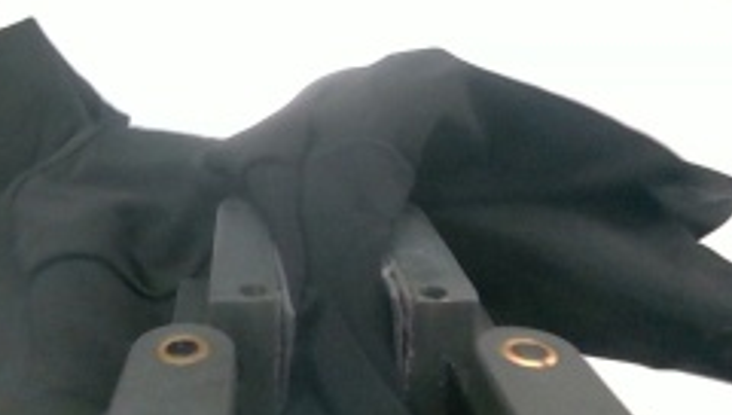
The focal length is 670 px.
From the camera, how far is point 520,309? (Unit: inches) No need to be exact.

about 6 in

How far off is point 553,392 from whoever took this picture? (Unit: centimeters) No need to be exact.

about 7 cm

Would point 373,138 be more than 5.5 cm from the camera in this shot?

yep

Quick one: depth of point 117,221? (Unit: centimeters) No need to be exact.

about 15 cm

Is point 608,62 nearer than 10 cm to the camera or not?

nope

